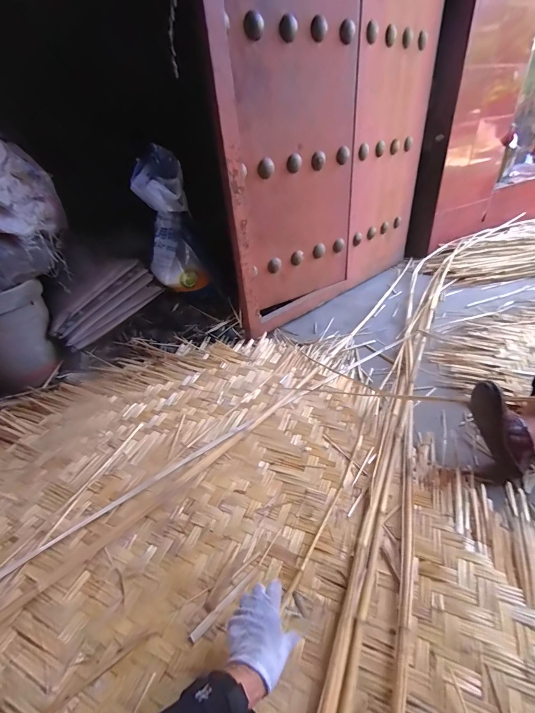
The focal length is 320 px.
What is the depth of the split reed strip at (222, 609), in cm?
57.4
